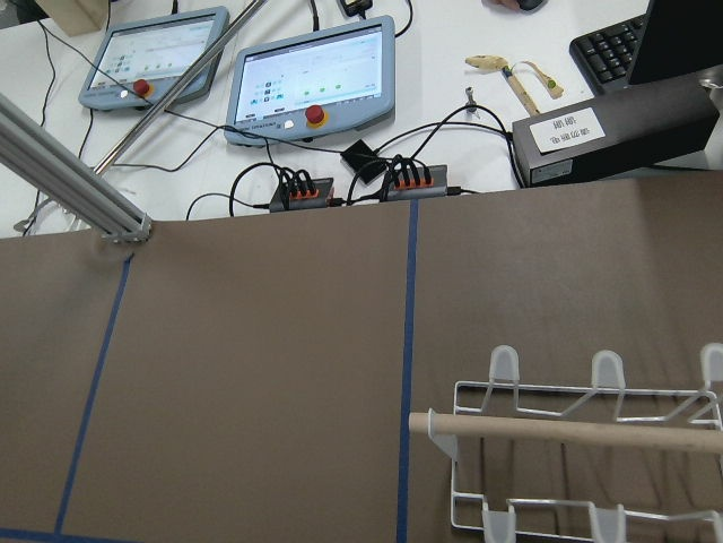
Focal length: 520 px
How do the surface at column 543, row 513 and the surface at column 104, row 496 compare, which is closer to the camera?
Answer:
surface at column 543, row 513
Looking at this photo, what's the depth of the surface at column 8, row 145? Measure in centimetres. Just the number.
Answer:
54.7
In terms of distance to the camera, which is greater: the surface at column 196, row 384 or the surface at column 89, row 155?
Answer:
surface at column 89, row 155
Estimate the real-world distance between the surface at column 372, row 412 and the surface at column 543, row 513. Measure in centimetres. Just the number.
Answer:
18.4
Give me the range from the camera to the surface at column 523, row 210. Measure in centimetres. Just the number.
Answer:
59.3
